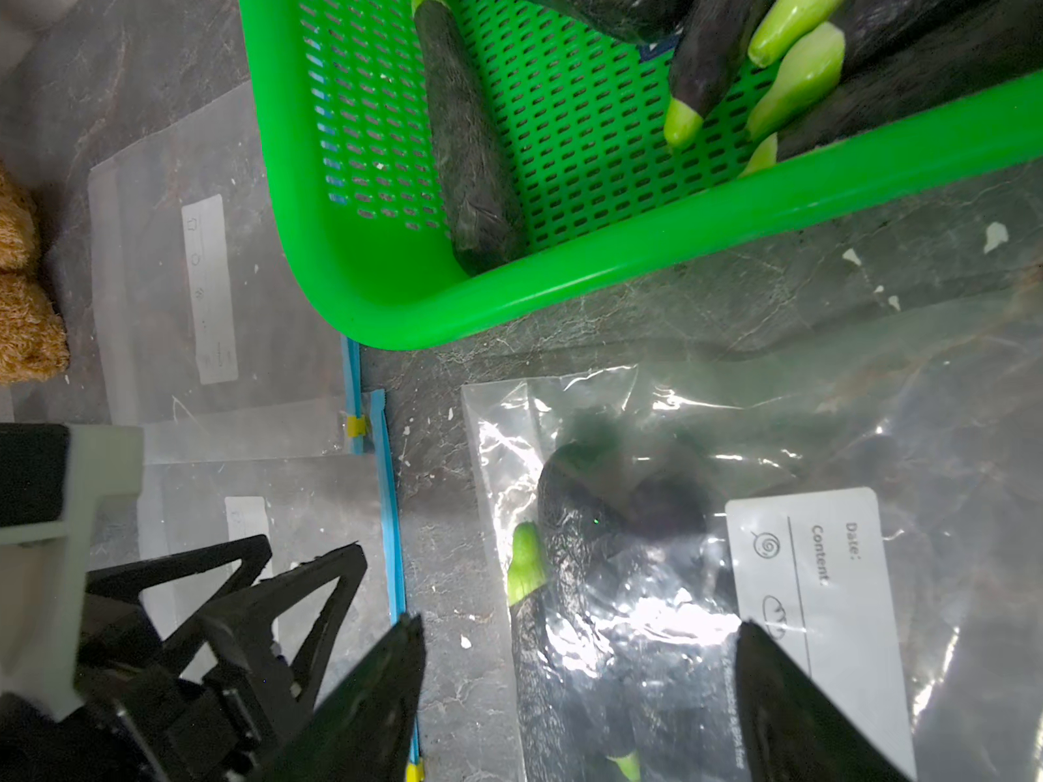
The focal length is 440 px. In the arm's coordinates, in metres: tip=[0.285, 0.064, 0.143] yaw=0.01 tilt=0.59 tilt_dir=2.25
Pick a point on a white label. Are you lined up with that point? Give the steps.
White label: at (808, 547)
Spot straight below the gripper: (677, 513)
Offset right in the picture ≈ 0.051 m
Offset up in the picture ≈ -0.004 m
Picture right, in the arm's axes = (cos(yaw), sin(yaw)) = (cos(0.01), sin(0.01)) = (1.000, 0.010)
Picture up, in the arm's axes = (-sin(yaw), cos(yaw)) = (-0.010, 1.000)
Move = offset right · picture right + offset up · picture up = 0.051 · (1.000, 0.010) + (-0.004) · (-0.010, 1.000) = (0.051, -0.003) m
Goal = tip + move = (0.285, 0.064) + (0.051, -0.003) = (0.336, 0.061) m
Length of the move = √(0.051² + (-0.003)²) = 0.051 m
Lined up (within 0.02 m)? 0.051 ≥ 0.02, so no
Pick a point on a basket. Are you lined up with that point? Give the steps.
Basket: at (334, 148)
Spot straight below the gripper: (677, 513)
Offset right in the picture ≈ -0.139 m
Offset up in the picture ≈ 0.147 m
Picture right, in the arm's axes = (cos(yaw), sin(yaw)) = (cos(0.01), sin(0.01)) = (1.000, 0.010)
Picture up, in the arm's axes = (-sin(yaw), cos(yaw)) = (-0.010, 1.000)
Move = offset right · picture right + offset up · picture up = -0.139 · (1.000, 0.010) + 0.147 · (-0.010, 1.000) = (-0.140, 0.146) m
Goal = tip + move = (0.285, 0.064) + (-0.140, 0.146) = (0.145, 0.210) m
Length of the move = √((-0.140)² + 0.146²) = 0.202 m
Lined up (within 0.02 m)? 0.202 ≥ 0.02, so no
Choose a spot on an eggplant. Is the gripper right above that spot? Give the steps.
Eggplant: at (473, 169)
Spot straight below the gripper: (677, 513)
Offset right in the picture ≈ -0.097 m
Offset up in the picture ≈ 0.150 m
Picture right, in the arm's axes = (cos(yaw), sin(yaw)) = (cos(0.01), sin(0.01)) = (1.000, 0.010)
Picture up, in the arm's axes = (-sin(yaw), cos(yaw)) = (-0.010, 1.000)
Move = offset right · picture right + offset up · picture up = -0.097 · (1.000, 0.010) + 0.150 · (-0.010, 1.000) = (-0.099, 0.149) m
Goal = tip + move = (0.285, 0.064) + (-0.099, 0.149) = (0.186, 0.213) m
Length of the move = √((-0.099)² + 0.149²) = 0.179 m
Lined up (within 0.02 m)? 0.179 ≥ 0.02, so no
